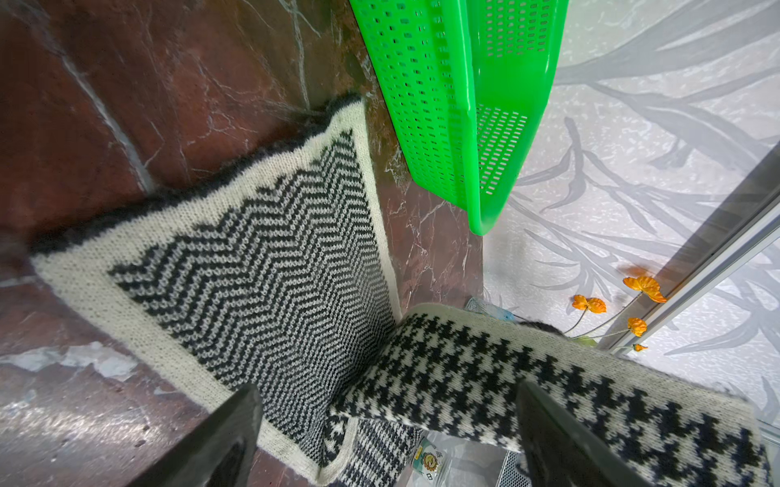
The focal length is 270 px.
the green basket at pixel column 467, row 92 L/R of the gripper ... Right.
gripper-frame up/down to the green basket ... Up 9cm.
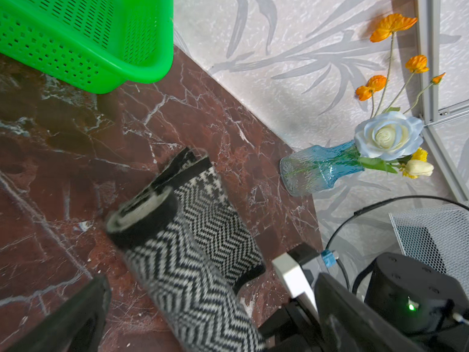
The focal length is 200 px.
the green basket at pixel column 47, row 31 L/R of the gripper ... Left.
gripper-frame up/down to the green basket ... Up 10cm.
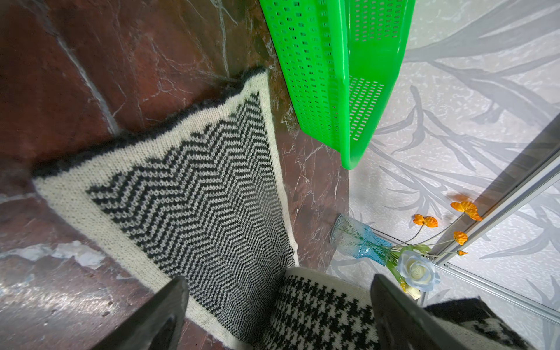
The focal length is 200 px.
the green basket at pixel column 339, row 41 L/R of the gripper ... Right.
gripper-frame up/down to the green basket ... Up 10cm.
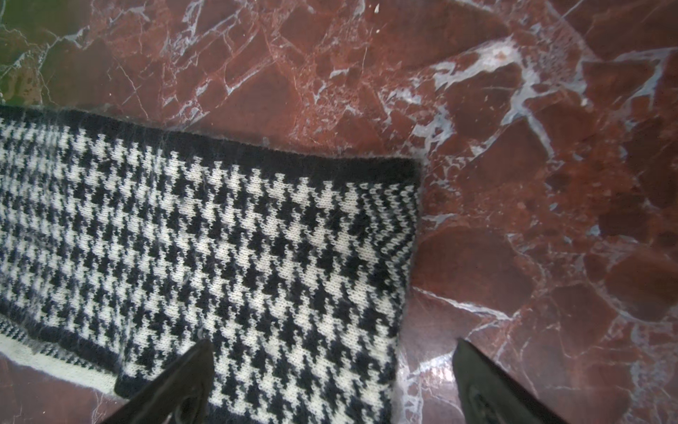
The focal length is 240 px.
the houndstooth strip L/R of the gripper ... Left.
